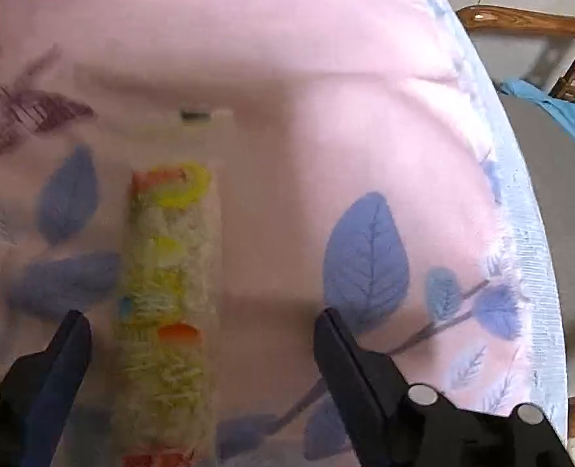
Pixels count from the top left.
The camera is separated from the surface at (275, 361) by 12 centimetres.
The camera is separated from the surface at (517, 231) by 15 centimetres.
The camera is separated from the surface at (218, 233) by 14 centimetres.
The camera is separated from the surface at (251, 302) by 13 centimetres.
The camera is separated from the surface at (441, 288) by 14 centimetres.
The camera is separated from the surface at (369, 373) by 9 centimetres.
